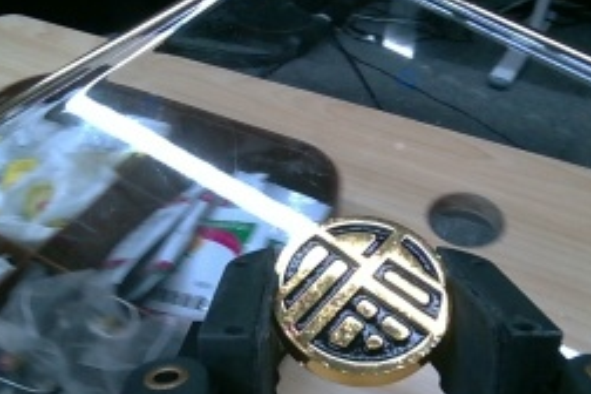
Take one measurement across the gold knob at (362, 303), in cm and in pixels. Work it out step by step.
True size ≈ 3.0 cm
Endpoints: (362, 219), (362, 383)
Size in the image = 383 - 219 = 164 px
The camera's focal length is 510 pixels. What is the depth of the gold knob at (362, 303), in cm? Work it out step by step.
Distance from the camera = focal length × true size / size in the image = 510 × 3.0 / 164 = 9.3 cm
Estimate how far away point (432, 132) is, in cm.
39.2
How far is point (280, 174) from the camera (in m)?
0.300
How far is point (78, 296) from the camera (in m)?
0.234
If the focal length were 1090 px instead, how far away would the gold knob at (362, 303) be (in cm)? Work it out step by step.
Distance from the camera = focal length × true size / size in the image = 1090 × 3.0 / 164 = 19.9 cm
